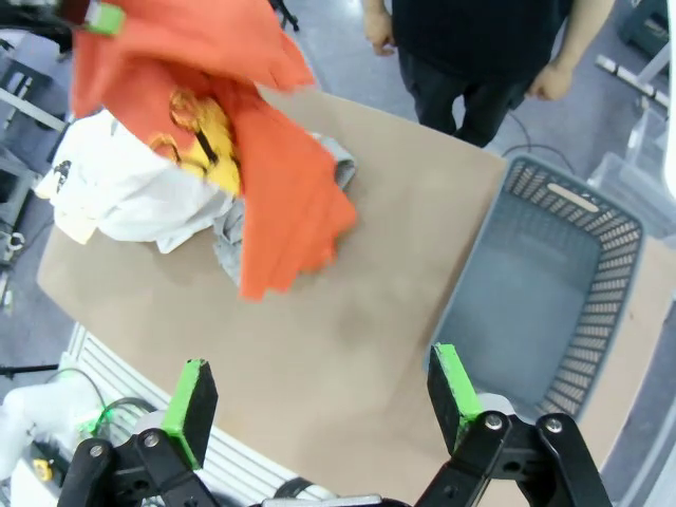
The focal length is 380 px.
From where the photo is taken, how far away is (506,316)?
1.741ft

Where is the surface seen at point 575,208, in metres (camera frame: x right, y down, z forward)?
(0.341, -0.080, 0.479)

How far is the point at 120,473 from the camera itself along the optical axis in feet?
0.26

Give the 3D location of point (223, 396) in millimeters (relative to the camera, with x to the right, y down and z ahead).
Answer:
(-190, 218, 591)

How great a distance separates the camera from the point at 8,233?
1717mm

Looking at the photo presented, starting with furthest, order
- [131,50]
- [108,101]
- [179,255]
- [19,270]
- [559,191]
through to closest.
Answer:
[19,270], [179,255], [559,191], [108,101], [131,50]

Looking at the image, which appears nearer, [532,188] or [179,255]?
[532,188]

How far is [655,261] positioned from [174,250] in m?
0.84

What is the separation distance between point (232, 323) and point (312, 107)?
0.39 meters

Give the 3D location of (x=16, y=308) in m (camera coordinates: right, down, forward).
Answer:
(-2.009, 0.279, 1.778)

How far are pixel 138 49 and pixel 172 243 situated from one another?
1.439ft

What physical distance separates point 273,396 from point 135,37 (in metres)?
0.52

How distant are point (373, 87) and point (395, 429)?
1.44 metres

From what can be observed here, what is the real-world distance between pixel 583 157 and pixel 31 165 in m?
3.14

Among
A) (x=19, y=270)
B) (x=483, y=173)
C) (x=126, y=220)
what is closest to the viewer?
(x=126, y=220)

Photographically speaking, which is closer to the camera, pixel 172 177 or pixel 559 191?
pixel 559 191

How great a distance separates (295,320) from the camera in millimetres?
585

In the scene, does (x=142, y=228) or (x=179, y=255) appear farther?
(x=179, y=255)

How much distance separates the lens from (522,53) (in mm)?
577

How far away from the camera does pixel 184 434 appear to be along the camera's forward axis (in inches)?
3.84

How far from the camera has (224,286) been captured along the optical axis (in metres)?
0.61

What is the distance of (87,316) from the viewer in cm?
66.0

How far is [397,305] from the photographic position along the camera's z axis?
562 mm
